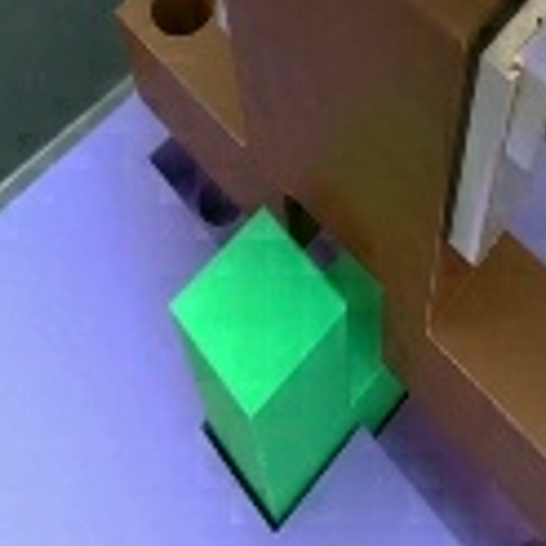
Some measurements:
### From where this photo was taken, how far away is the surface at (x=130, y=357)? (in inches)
About 8.7 inches

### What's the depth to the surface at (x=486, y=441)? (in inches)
About 6.5 inches

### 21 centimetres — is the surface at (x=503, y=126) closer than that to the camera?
Yes

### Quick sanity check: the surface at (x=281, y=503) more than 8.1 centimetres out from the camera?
Yes

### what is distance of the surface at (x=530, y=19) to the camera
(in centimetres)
About 10.3 centimetres

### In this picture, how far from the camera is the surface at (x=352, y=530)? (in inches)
About 7.6 inches

